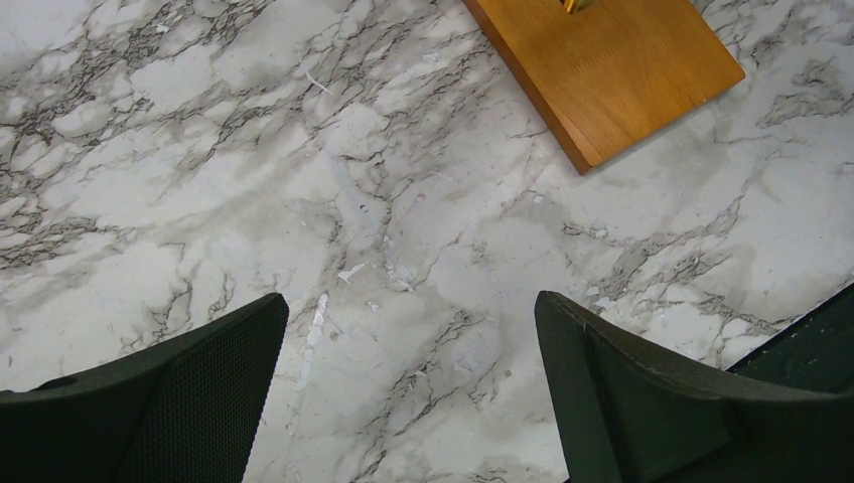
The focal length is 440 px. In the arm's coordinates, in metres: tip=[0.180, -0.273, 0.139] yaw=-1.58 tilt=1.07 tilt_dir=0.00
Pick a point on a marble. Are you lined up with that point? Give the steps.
Marble: pixel (410, 302)
Going straight down, the gripper lands at: (419, 316)
Gap right in the image: about -0.006 m
Gap up in the image: about 0.009 m
Image right, in the arm's axes = (cos(yaw), sin(yaw)) = (cos(-1.58), sin(-1.58)) = (-0.009, -1.000)
Image up, in the arm's axes = (-sin(yaw), cos(yaw)) = (1.000, -0.009)
Move = gap right * image right + gap up * image up = -0.006 * (-0.009, -1.000) + 0.009 * (1.000, -0.009) = (0.009, 0.006) m
New position = tip + move = (0.180, -0.273) + (0.009, 0.006) = (0.189, -0.267) m
Length of the move = sqrt(0.009^2 + 0.006^2) = 0.011 m
Lined up (within 0.02 m)? 0.011 < 0.02, so yes
